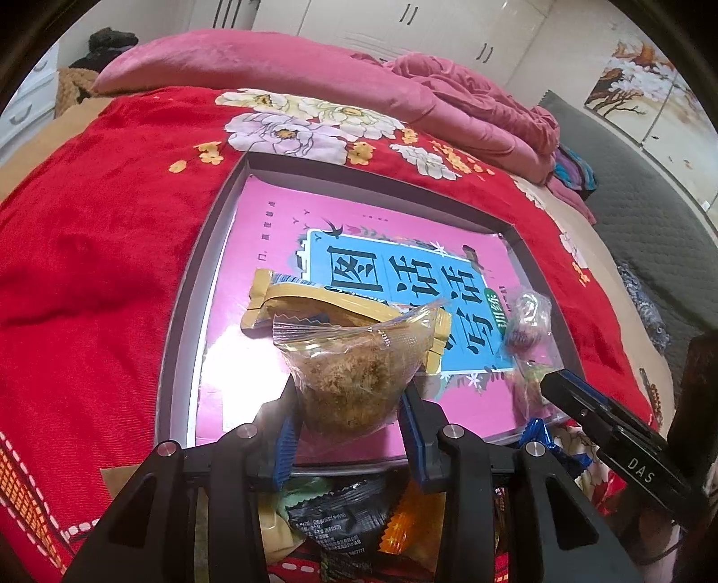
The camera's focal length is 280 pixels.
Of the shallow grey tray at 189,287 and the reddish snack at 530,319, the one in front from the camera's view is the shallow grey tray.
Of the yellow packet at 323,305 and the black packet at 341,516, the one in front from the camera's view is the black packet.
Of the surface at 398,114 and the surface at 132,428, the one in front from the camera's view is the surface at 132,428.
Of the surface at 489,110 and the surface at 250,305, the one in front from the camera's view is the surface at 250,305.
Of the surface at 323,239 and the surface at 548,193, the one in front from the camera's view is the surface at 323,239.
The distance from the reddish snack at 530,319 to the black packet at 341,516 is 19.1cm.
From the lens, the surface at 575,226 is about 71.0cm away.
